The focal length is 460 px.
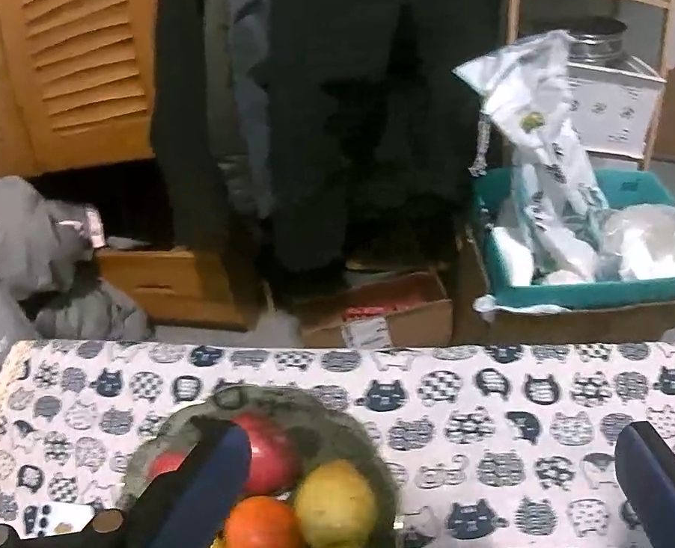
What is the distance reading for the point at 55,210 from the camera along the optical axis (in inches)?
33.60

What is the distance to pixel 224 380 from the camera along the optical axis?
44.5 centimetres

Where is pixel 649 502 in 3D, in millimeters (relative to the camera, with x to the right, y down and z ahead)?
(64, 49, 72)

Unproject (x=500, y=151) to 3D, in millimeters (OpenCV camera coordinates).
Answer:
(270, -212, 727)

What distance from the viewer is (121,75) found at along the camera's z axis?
0.63 meters

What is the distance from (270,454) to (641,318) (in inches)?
21.08

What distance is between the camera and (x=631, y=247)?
1.797ft

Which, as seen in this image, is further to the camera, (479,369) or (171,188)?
(171,188)

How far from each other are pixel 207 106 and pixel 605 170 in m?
0.65

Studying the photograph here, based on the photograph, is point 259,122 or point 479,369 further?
point 259,122

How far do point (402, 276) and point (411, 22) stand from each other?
485mm

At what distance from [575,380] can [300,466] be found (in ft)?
0.88

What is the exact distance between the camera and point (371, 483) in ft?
1.08

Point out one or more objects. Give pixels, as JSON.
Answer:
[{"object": "orange-brown louvred wooden wardrobe", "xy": [22, 11]}]

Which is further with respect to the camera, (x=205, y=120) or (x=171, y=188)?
(x=171, y=188)

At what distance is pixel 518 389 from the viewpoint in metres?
0.39

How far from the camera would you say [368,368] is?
435 millimetres

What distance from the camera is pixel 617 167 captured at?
724 mm
